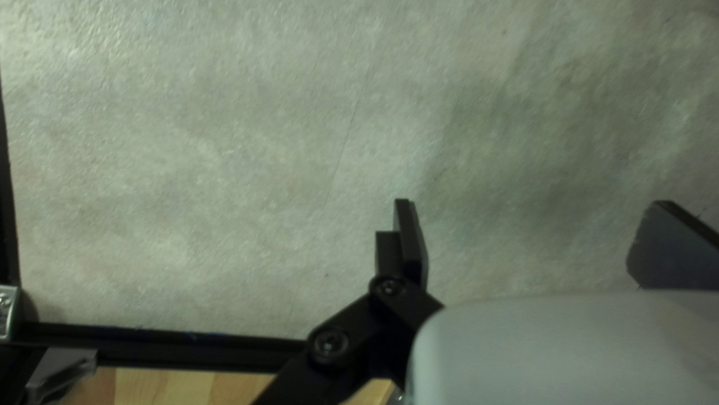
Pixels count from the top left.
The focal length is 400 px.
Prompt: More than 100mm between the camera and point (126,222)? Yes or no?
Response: Yes

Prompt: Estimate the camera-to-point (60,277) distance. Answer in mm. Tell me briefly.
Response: The z-distance from the camera to point (60,277) is 252mm.

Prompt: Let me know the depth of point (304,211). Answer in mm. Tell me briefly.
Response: Point (304,211) sits 260mm from the camera.

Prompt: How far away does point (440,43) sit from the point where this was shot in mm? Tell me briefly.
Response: In camera coordinates, point (440,43) has a depth of 219mm.

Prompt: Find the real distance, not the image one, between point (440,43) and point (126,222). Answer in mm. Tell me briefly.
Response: The Euclidean distance from point (440,43) to point (126,222) measures 211mm.

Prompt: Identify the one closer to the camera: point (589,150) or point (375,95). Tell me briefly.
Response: Between point (375,95) and point (589,150), the nearer to the camera turns out to be point (375,95).

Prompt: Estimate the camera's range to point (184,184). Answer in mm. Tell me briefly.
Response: The camera sees point (184,184) at a depth of 235mm.

